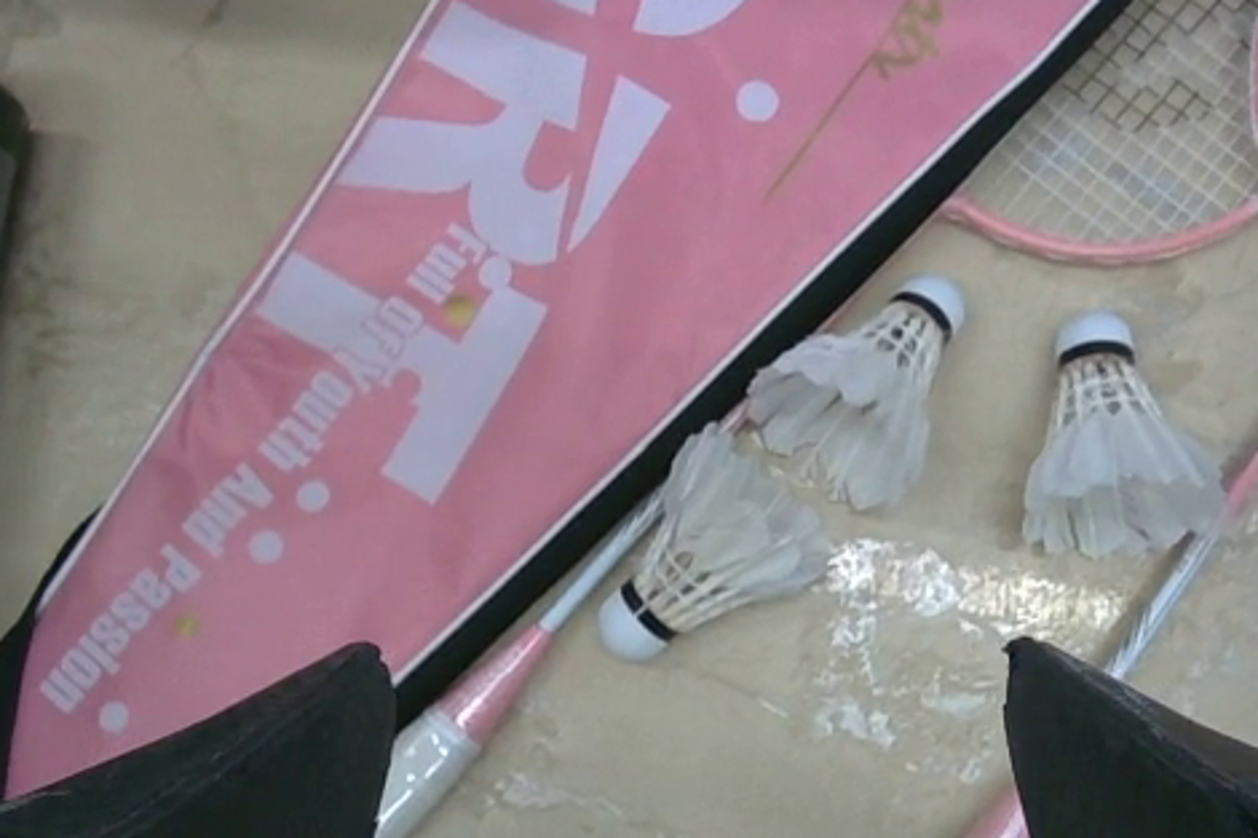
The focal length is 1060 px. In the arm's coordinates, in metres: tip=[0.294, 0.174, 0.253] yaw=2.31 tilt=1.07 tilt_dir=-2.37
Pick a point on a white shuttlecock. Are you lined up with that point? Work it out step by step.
White shuttlecock: pixel (1122, 483)
Going straight down, the gripper lands at: (743, 711)
Error right in the image ≈ 0.126 m
Error up in the image ≈ 0.071 m
Image right, in the arm's axes = (cos(yaw), sin(yaw)) = (cos(2.31), sin(2.31)) = (-0.674, 0.739)
Image up, in the arm's axes = (-sin(yaw), cos(yaw)) = (-0.739, -0.674)
Move = error right × image right + error up × image up = 0.126 × (-0.674, 0.739) + 0.071 × (-0.739, -0.674) = (-0.137, 0.045) m
New position = tip + move = (0.294, 0.174) + (-0.137, 0.045) = (0.157, 0.219) m
Length of the move = √((-0.137)² + 0.045²) = 0.144 m
Lined up (within 0.02 m)? 0.144 ≥ 0.02, so no
